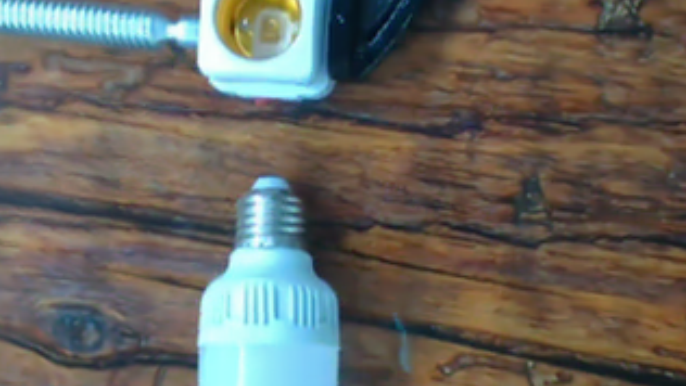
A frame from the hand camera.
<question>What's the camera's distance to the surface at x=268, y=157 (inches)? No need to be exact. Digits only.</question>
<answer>15</answer>
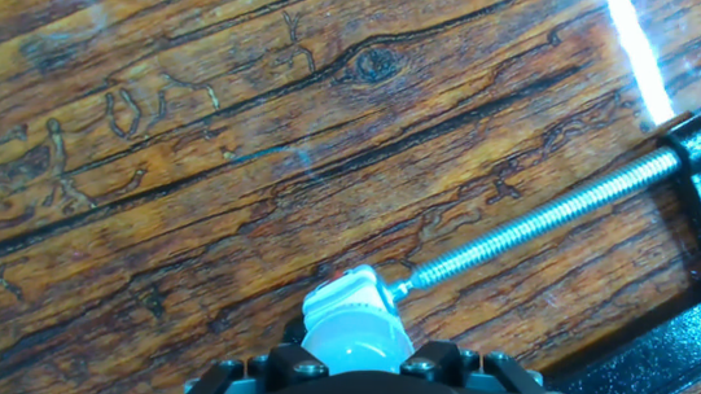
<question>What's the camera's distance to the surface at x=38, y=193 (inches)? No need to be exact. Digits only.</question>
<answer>13</answer>
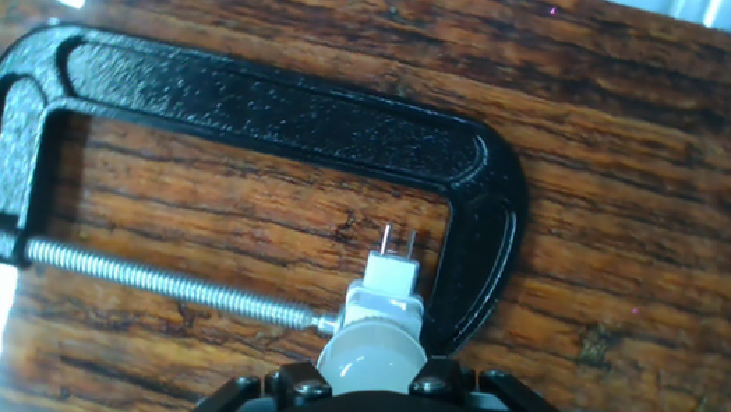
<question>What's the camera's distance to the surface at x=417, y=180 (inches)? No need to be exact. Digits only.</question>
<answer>13</answer>
